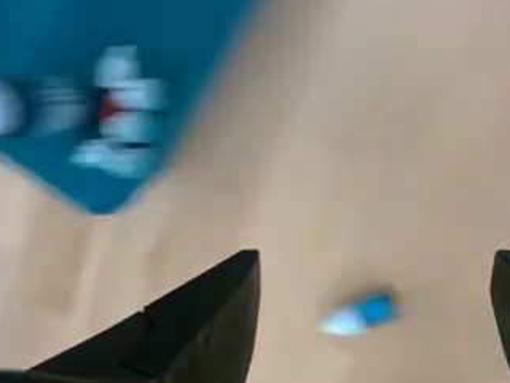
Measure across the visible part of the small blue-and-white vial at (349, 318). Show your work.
Physical size ≈ 4.9 cm
Opposite edges: (324, 328), (394, 301)
Apparent size = √((394 - 324)² + (328 - 301)²) = 75 px
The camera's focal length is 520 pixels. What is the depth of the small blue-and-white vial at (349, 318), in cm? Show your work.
Depth = focal length × physical size / apparent size = 520 × 4.9 / 75 = 34.0 cm
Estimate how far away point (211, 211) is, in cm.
32.9
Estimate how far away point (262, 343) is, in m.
0.342
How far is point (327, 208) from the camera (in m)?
0.324
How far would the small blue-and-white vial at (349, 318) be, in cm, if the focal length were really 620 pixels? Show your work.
Depth = focal length × physical size / apparent size = 620 × 4.9 / 75 = 40.5 cm
